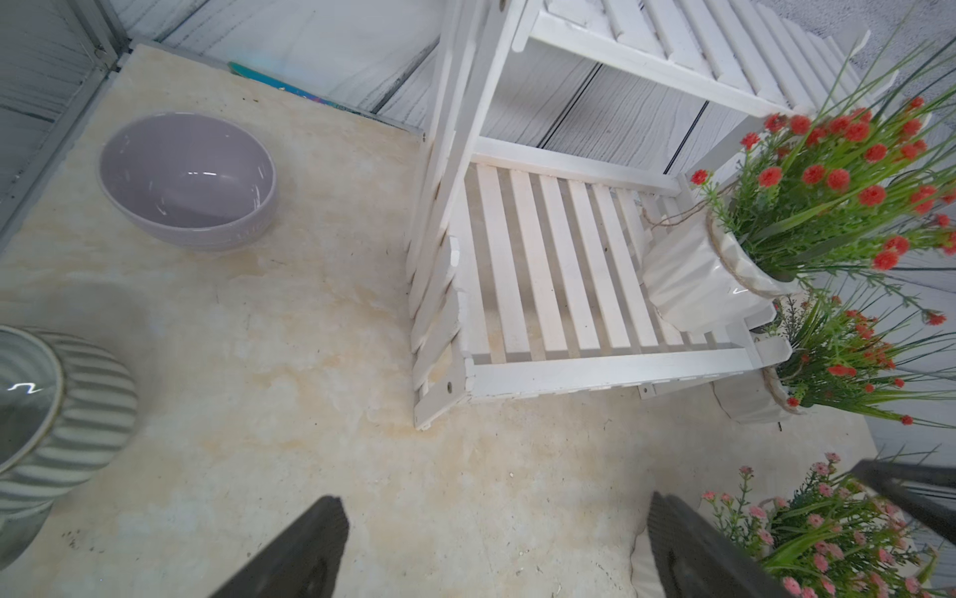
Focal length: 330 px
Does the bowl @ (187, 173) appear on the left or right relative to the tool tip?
Left, that's it.
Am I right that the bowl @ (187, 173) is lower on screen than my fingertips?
No.
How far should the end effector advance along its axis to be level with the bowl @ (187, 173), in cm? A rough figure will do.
Estimated 26cm.
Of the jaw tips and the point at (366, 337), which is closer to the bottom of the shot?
The jaw tips are closer to the bottom edge than the point at (366, 337).
